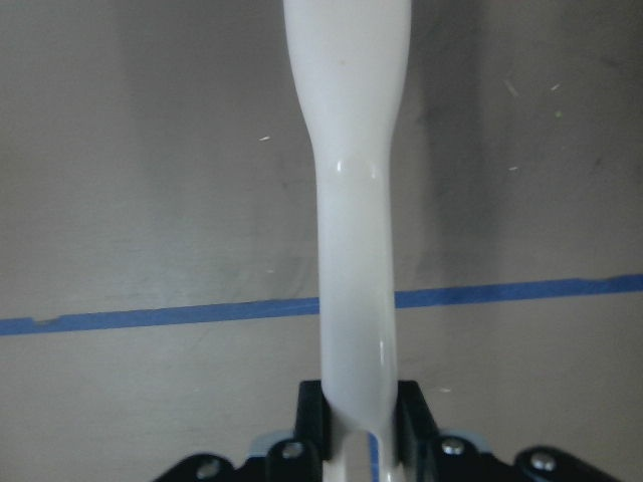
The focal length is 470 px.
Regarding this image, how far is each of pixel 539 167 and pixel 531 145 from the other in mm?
12

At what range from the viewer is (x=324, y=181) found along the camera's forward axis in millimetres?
141

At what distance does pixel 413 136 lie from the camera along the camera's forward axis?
0.24 metres

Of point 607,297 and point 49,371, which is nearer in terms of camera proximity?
point 607,297

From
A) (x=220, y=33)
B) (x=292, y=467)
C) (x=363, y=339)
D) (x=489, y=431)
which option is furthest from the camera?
(x=489, y=431)

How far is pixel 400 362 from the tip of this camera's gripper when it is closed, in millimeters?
109

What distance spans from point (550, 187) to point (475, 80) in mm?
67

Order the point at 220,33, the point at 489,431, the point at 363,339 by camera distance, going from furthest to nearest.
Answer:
1. the point at 489,431
2. the point at 220,33
3. the point at 363,339

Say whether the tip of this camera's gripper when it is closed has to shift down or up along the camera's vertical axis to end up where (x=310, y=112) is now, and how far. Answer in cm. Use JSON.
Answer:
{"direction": "up", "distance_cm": 9.8}

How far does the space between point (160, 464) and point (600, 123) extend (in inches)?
12.32

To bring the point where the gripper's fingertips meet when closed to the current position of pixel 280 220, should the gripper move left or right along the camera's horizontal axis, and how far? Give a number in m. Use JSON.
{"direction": "left", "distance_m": 0.035}

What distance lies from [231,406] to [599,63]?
26.7 cm

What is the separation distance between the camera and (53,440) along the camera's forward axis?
28.4 cm

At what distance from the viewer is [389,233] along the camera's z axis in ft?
0.47

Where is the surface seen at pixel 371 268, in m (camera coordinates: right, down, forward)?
(0.014, 0.008, 0.137)

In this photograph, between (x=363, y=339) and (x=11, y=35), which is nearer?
(x=363, y=339)

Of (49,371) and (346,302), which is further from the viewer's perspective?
(49,371)

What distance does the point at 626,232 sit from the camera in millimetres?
243

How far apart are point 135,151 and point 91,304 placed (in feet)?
0.30

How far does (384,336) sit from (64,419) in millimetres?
240

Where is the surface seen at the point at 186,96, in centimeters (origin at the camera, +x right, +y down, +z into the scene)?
(-6.9, -7.4, 23.7)

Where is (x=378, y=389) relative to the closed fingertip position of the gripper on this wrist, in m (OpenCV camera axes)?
(0.004, -0.015, -0.026)

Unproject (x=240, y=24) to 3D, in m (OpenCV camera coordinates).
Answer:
(-0.040, -0.107, 0.228)

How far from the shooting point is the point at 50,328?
0.879 ft

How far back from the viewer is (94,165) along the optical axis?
246 millimetres

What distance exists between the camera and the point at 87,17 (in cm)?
23.0

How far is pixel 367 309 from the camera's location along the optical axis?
0.445 feet
